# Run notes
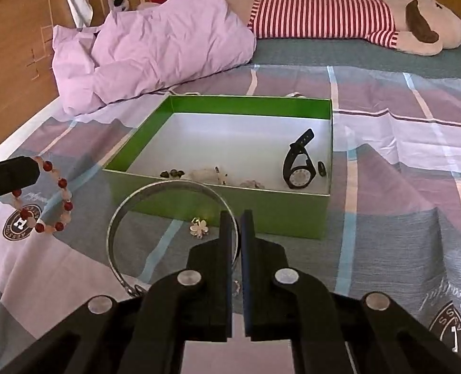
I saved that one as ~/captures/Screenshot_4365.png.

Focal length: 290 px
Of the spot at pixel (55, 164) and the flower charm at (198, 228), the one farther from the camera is the spot at pixel (55, 164).
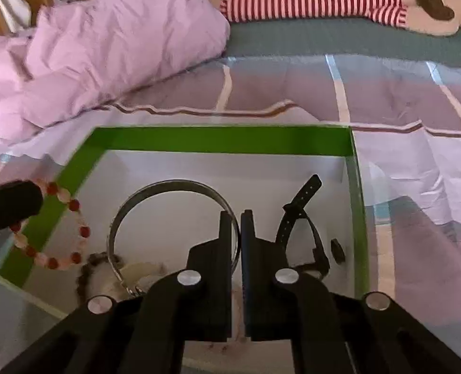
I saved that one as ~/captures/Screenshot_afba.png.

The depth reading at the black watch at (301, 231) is 25.6 centimetres.
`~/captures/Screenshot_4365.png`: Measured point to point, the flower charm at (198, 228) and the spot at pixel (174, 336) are 28.4 centimetres apart.
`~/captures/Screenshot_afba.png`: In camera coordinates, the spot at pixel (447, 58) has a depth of 45.3 centimetres.
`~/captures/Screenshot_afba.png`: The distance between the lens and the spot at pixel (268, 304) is 7.6 centimetres.
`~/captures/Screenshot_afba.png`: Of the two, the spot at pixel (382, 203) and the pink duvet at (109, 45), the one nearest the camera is the spot at pixel (382, 203).
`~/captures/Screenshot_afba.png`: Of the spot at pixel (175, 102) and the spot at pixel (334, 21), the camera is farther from the spot at pixel (334, 21).
